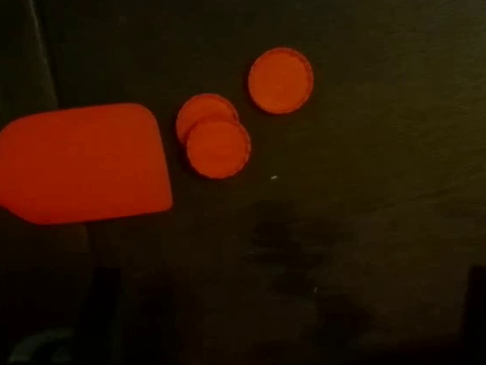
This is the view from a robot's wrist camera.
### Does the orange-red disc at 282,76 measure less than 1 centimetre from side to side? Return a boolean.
false

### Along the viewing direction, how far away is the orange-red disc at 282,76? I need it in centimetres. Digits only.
30.8

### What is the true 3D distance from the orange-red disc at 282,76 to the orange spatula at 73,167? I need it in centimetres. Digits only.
11.2

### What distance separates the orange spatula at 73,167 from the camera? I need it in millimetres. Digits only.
317

